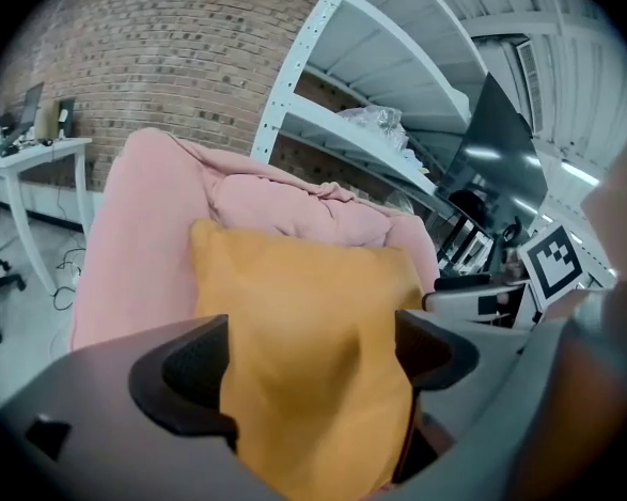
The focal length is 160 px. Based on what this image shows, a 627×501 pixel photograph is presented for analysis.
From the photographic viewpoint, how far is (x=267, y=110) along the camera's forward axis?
0.301 m

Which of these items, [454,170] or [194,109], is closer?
[454,170]

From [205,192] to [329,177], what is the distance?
3.526 ft

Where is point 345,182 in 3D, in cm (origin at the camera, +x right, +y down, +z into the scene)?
(25.1, -53.4, 117.6)

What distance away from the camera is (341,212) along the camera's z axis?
0.297 metres

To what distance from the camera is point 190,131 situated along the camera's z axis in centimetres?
65.9

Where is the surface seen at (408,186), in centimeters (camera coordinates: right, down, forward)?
(68.1, -45.0, 99.5)

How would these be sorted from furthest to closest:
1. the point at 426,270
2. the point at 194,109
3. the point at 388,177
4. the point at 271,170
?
the point at 388,177
the point at 194,109
the point at 426,270
the point at 271,170

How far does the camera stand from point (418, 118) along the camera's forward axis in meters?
0.707

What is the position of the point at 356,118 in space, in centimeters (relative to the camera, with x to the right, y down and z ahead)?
(13.5, -41.6, 40.3)

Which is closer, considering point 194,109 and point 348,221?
point 348,221

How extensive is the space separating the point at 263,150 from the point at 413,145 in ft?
4.543

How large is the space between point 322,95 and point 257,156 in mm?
839

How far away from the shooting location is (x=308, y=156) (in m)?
0.974

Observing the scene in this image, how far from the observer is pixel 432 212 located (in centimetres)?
179.9

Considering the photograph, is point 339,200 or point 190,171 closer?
point 190,171

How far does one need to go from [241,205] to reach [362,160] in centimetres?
113.0

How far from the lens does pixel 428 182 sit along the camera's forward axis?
1.928 feet

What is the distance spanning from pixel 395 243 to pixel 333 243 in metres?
0.195

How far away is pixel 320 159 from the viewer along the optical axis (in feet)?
3.323

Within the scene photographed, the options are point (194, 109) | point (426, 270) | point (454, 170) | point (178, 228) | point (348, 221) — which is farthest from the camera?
point (194, 109)

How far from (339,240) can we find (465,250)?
1.221 meters

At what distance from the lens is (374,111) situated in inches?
16.67
